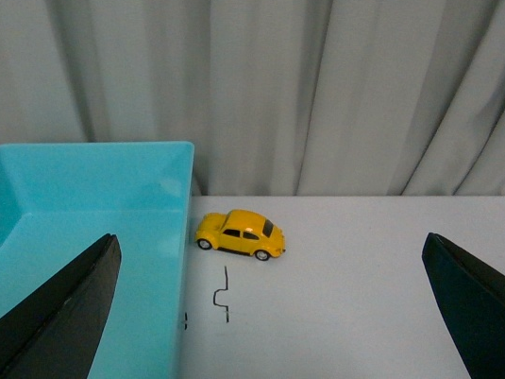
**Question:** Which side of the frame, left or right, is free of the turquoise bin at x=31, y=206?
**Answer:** right

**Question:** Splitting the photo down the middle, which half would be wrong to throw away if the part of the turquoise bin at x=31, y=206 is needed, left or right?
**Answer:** left

